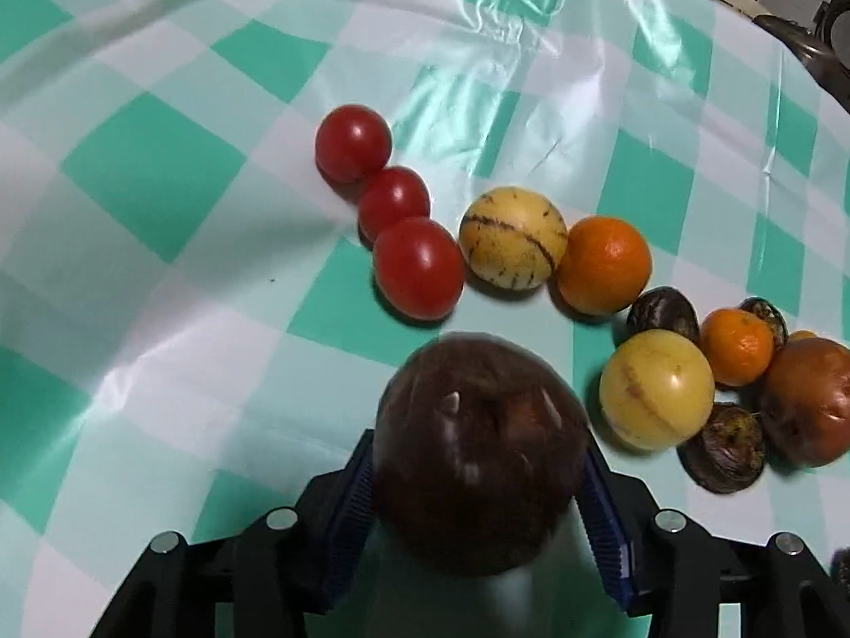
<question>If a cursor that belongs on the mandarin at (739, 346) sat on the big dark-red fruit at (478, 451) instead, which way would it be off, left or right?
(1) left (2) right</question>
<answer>1</answer>
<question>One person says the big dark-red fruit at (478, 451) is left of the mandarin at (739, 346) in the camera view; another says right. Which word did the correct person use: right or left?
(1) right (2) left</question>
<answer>2</answer>
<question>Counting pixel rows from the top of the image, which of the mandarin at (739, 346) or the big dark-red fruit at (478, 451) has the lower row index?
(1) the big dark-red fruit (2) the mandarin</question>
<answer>2</answer>
